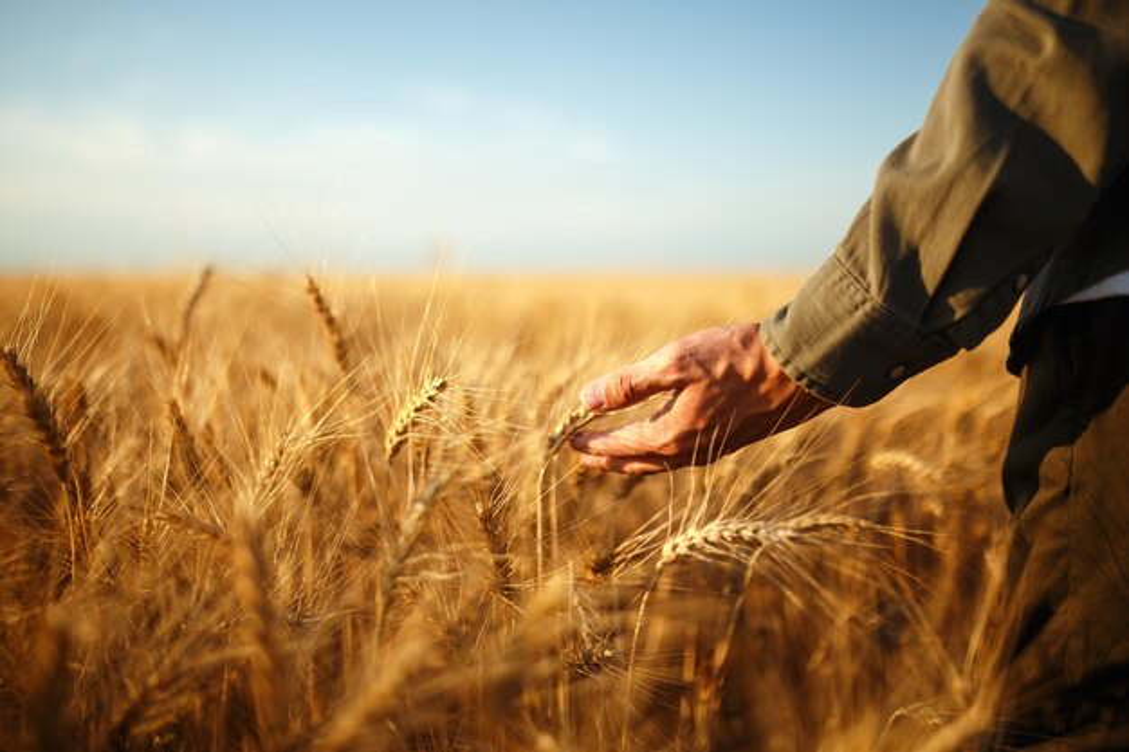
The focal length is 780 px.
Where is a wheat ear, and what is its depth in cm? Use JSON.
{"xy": [412, 415], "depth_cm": 55.1}
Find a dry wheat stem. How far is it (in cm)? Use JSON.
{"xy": [550, 486], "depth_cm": 57.0}
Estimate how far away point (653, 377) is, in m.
0.499
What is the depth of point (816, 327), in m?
0.448
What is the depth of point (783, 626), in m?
0.723
